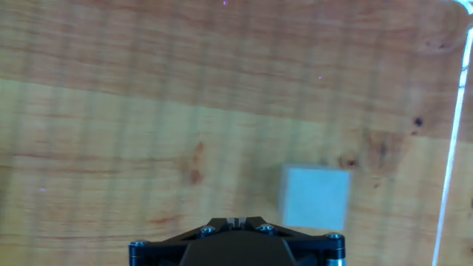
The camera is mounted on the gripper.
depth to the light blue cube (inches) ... 13.1
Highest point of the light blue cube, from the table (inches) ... 2.4
